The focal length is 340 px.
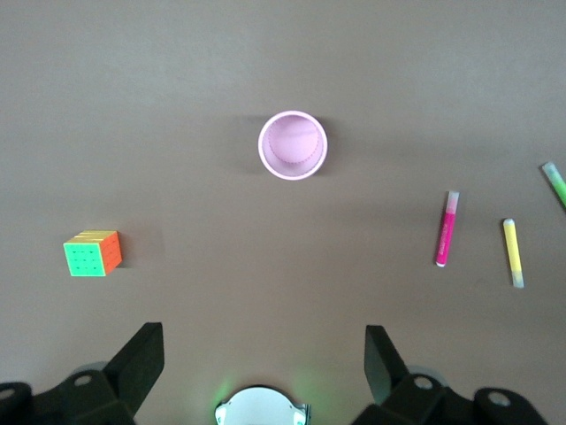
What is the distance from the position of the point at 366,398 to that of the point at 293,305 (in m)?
0.264

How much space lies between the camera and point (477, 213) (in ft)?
1.860

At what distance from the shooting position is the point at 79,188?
57.4 centimetres

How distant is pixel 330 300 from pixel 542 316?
391 millimetres

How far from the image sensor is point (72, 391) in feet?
0.327

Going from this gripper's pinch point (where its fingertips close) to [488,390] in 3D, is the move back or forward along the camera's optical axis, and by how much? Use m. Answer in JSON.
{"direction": "back", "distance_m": 0.065}

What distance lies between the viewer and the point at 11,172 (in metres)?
0.568

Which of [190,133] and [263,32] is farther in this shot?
[190,133]

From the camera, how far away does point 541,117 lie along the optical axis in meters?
0.516

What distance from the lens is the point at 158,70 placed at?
0.512 metres

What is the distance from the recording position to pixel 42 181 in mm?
572

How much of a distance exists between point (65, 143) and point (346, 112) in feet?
1.483

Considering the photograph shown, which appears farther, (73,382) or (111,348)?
(111,348)

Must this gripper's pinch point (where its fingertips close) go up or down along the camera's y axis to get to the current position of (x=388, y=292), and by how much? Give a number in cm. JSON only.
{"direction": "down", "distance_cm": 7.5}

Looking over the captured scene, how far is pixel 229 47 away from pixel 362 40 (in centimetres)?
19.3

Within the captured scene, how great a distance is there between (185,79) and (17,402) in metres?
0.500

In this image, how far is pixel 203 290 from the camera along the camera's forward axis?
2.060ft

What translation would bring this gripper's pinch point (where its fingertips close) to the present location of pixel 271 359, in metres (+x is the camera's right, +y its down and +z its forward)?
(-0.016, 0.220, 0.508)

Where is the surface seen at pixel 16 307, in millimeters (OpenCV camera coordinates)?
(-516, 175, 652)

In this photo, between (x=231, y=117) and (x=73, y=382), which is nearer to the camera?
(x=73, y=382)

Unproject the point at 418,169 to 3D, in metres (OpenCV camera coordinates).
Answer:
(0.213, -0.075, 0.547)

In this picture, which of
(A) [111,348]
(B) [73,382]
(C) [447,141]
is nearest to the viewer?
(B) [73,382]

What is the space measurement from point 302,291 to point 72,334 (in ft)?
1.514

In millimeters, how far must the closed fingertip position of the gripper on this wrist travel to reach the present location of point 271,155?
386

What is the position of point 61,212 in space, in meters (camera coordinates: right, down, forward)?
(-0.387, -0.007, 0.588)

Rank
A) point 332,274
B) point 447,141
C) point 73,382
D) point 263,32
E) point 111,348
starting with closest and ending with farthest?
point 73,382, point 263,32, point 447,141, point 332,274, point 111,348

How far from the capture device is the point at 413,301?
24.47 inches
